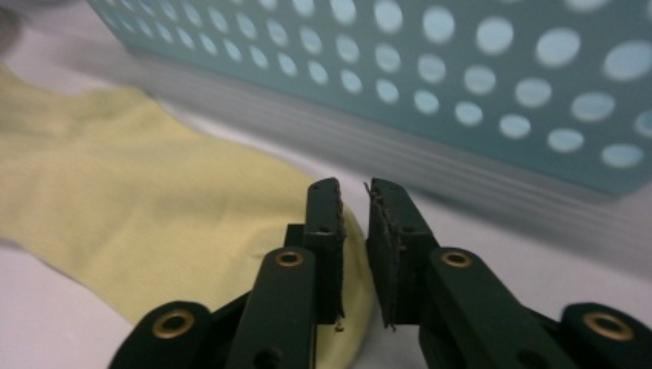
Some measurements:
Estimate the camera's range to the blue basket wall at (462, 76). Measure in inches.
roughly 4.0in

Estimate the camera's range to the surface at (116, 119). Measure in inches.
roughly 6.5in

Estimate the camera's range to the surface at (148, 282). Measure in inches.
roughly 4.0in

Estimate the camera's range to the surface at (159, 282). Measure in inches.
roughly 4.0in

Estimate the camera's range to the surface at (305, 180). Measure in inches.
roughly 4.7in

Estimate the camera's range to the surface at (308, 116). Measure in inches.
roughly 6.1in

